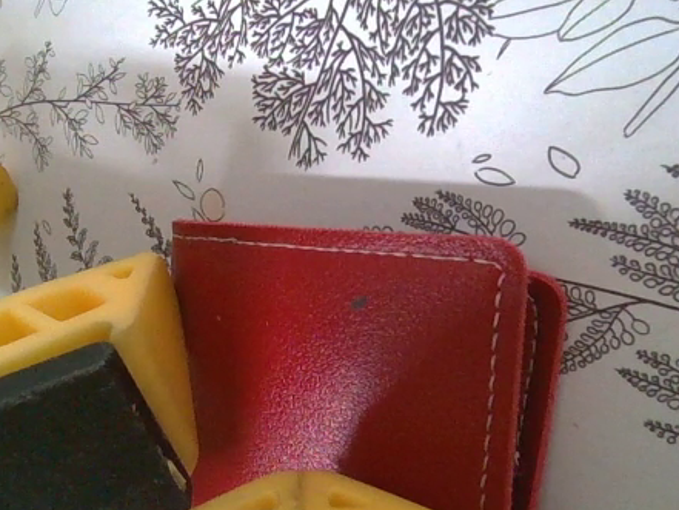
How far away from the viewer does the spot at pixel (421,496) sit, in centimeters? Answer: 8.7 centimeters
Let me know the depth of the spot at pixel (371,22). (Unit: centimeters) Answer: 10.5 centimeters
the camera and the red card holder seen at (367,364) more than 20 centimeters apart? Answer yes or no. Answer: no
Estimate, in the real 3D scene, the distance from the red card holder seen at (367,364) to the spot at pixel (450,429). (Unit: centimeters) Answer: 1.5 centimeters
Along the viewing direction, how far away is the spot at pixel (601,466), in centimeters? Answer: 9.0 centimeters
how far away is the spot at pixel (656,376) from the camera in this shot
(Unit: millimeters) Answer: 85 millimeters
